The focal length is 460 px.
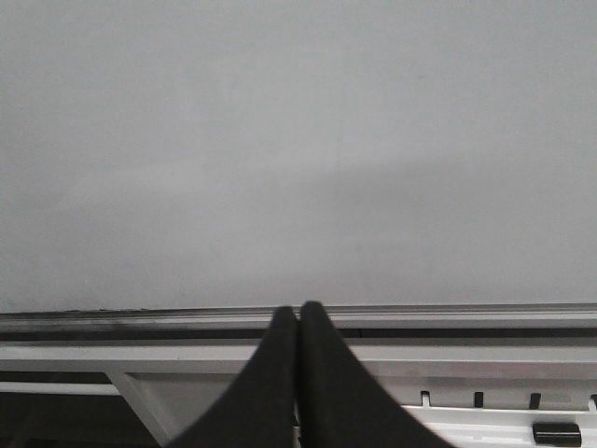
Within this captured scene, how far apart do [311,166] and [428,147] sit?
0.06 m

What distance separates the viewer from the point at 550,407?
0.35 m

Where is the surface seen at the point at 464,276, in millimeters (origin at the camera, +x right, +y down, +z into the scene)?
(98, 38, 278)

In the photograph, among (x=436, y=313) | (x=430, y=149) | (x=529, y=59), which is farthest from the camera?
(x=436, y=313)

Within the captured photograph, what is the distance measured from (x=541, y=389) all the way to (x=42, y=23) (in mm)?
392

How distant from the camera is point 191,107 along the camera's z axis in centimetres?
23.4

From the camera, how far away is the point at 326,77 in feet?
0.70

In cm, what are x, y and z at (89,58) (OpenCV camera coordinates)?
(-10.4, -7.6, 22.5)

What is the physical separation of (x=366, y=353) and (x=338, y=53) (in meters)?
0.23

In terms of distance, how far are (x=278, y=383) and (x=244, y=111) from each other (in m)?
0.17

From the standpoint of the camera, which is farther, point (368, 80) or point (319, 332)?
point (368, 80)

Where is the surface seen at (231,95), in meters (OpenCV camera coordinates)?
(-0.035, -0.059, 0.226)

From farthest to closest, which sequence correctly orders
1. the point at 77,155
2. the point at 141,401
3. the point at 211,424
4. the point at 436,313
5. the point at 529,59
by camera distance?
the point at 141,401
the point at 436,313
the point at 77,155
the point at 529,59
the point at 211,424

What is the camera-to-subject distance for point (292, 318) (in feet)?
0.33

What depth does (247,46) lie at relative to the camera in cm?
21.0

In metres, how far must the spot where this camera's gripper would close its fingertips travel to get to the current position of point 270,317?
0.21

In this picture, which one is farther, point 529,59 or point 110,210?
point 110,210

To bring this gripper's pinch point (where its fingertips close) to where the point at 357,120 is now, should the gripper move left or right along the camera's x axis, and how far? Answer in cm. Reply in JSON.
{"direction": "right", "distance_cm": 2.7}

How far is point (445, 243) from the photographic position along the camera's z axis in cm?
26.4

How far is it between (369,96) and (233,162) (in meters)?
0.08

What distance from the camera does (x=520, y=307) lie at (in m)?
0.28

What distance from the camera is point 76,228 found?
30.0 centimetres

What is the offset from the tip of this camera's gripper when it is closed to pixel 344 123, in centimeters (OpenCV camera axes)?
(2.1, -7.7, 11.0)

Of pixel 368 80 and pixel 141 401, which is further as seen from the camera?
pixel 141 401

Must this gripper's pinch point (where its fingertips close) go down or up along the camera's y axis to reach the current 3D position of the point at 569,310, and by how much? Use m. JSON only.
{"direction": "down", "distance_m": 0.026}

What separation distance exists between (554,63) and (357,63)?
83mm

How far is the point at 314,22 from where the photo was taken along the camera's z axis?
200 mm
